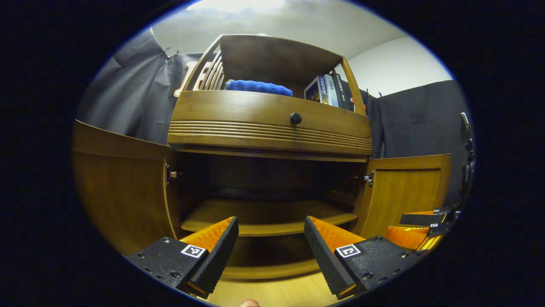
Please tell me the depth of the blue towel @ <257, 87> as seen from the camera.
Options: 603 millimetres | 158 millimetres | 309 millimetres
309 millimetres

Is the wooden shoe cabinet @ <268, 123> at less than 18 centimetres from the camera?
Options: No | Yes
No

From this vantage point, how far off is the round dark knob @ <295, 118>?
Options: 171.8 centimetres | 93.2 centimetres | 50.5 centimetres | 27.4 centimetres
27.4 centimetres

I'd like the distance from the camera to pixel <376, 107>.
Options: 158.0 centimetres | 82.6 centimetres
82.6 centimetres

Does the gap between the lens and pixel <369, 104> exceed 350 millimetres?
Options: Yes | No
Yes

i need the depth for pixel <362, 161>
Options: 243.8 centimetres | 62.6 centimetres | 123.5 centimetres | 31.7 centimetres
31.7 centimetres

